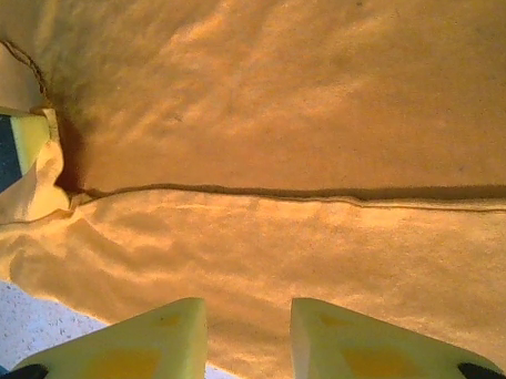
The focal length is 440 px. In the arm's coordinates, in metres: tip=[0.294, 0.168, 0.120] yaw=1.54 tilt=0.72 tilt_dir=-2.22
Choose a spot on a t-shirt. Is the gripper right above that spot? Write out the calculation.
T-shirt: at (329, 53)
Going straight down, the gripper lands at: (399, 225)
Gap right in the image: about -0.030 m
Gap up in the image: about 0.073 m
Image right, in the arm's axes = (cos(yaw), sin(yaw)) = (cos(1.54), sin(1.54)) = (0.031, 1.000)
Image up, in the arm's axes = (-sin(yaw), cos(yaw)) = (-1.000, 0.031)
Move = gap right * image right + gap up * image up = -0.030 * (0.031, 1.000) + 0.073 * (-1.000, 0.031) = (-0.074, -0.028) m
Target = tip + move = (0.294, 0.168) + (-0.074, -0.028) = (0.220, 0.140) m
Distance to move = sqrt((-0.074)^2 + (-0.028)^2) = 0.079 m
Lined up (within 0.02 m)? 0.079 >= 0.02, so no
